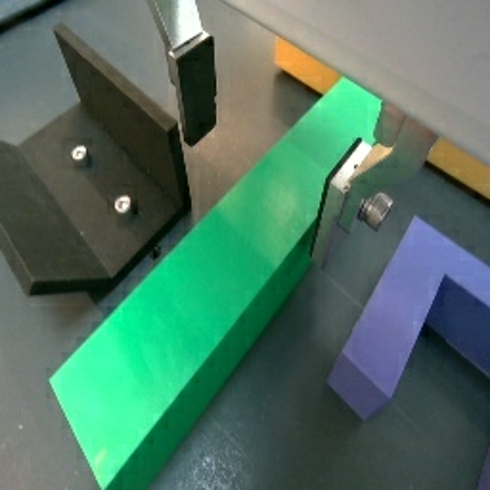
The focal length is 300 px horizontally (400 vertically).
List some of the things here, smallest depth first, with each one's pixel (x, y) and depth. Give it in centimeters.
green rectangular block: [134, 389]; 10.3 cm
purple angular block: [429, 278]; 12.6 cm
black metal bracket: [85, 198]; 18.2 cm
orange block: [446, 157]; 18.3 cm

